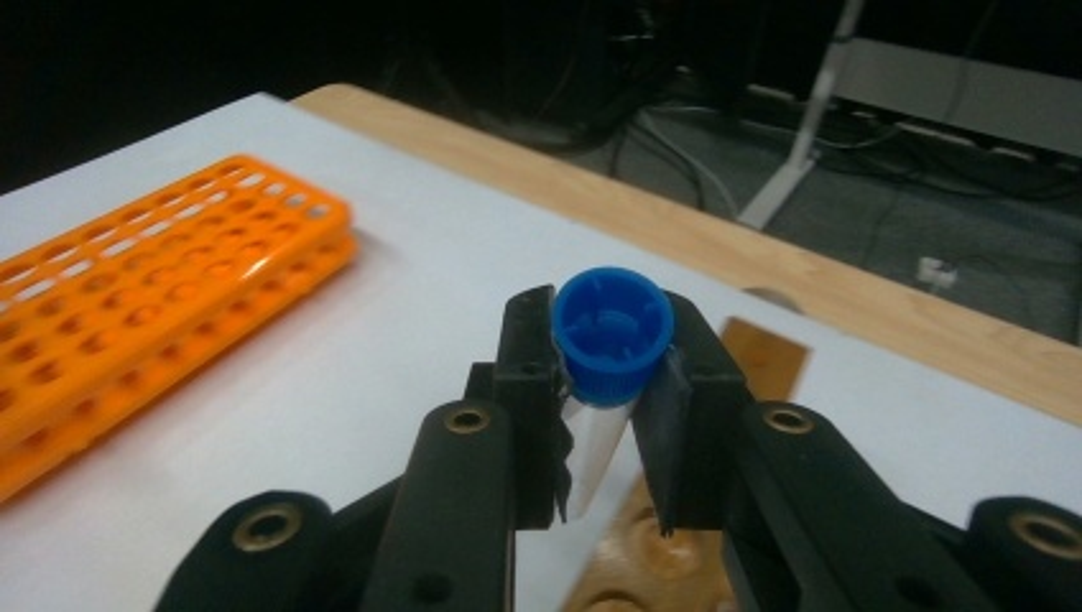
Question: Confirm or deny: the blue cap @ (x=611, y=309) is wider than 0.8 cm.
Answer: yes

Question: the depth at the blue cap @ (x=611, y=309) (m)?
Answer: Looks like 0.097 m.

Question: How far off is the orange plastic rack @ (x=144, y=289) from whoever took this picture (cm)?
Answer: It's 30.0 cm away.

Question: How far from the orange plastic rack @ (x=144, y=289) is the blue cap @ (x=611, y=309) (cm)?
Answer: Best guess: 30.5 cm.

